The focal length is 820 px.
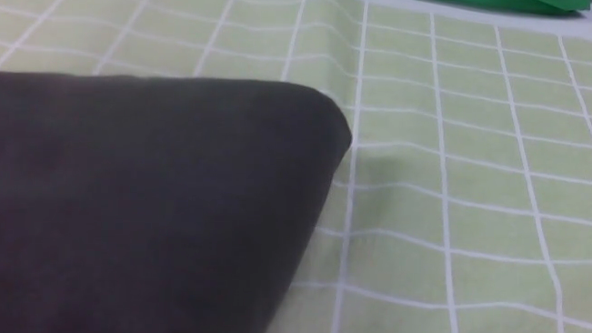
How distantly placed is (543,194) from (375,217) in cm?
10.2

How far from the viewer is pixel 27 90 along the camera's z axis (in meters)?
0.387

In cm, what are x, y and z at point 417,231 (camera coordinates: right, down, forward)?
(5.5, 3.0, 37.4)

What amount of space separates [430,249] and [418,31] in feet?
0.880

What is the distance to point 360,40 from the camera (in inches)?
22.63

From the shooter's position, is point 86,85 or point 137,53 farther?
point 137,53

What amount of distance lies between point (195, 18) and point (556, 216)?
0.287 metres

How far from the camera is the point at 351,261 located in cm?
35.0

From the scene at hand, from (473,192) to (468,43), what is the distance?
0.664 feet

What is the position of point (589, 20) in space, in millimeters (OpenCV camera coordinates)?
(238, -120, 655)

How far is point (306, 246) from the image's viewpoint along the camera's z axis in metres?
0.355

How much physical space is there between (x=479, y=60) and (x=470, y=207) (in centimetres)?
19.2

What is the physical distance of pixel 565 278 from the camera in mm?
351

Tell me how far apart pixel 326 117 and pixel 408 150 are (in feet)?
0.213

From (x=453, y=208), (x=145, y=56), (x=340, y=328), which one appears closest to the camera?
(x=340, y=328)

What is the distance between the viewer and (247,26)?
570 mm

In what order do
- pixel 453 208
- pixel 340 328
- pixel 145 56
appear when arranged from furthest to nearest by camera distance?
pixel 145 56 > pixel 453 208 > pixel 340 328

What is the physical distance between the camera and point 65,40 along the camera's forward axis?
521mm

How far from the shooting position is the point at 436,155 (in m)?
0.449

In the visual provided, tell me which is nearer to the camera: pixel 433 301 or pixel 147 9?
pixel 433 301

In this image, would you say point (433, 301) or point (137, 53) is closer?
point (433, 301)

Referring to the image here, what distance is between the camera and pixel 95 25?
21.36 inches

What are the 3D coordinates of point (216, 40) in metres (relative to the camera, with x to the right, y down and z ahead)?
(-0.049, -0.080, 0.550)
